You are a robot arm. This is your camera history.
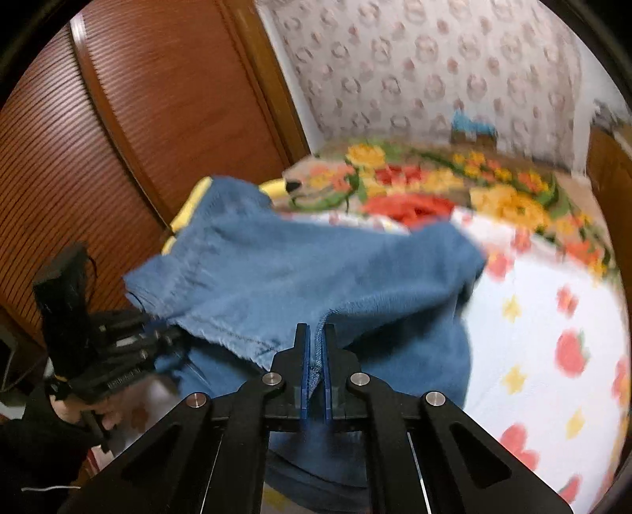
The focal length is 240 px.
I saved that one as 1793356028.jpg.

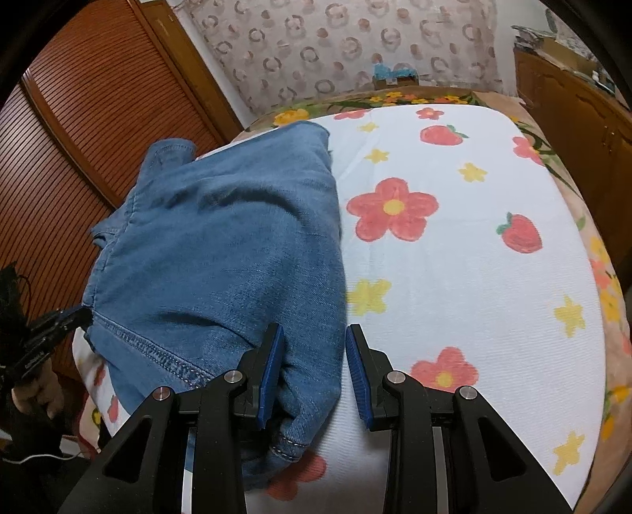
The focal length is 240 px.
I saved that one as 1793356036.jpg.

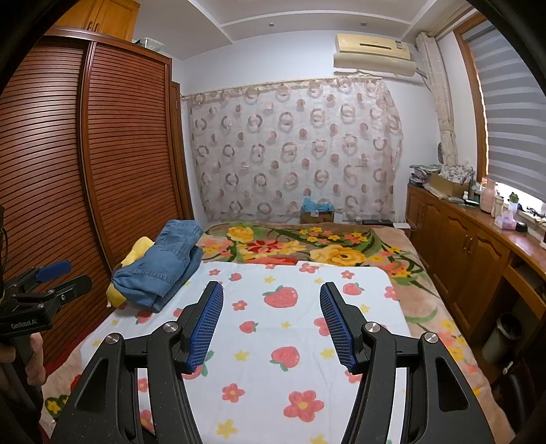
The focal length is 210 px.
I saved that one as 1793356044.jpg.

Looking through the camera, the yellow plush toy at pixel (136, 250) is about 76 cm away.
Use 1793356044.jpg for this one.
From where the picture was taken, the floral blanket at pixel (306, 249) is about 122 cm away.
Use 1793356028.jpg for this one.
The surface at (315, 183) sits 93 cm from the camera.
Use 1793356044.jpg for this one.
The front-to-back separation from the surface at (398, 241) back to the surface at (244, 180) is 95 cm.
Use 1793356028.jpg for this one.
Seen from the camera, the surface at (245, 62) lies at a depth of 77 cm.
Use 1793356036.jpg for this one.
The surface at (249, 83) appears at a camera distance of 154 cm.
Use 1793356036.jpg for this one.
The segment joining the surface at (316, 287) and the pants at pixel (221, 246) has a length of 7 cm.
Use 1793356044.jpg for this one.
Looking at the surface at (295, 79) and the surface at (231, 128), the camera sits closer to the surface at (295, 79).
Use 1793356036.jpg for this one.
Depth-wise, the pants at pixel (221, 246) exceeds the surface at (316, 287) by 3 cm.
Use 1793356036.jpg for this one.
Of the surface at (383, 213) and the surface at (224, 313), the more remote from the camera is the surface at (383, 213).
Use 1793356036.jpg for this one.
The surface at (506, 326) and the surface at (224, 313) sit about 14 cm from each other.
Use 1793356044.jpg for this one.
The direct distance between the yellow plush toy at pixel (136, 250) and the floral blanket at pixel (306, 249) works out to 88 cm.
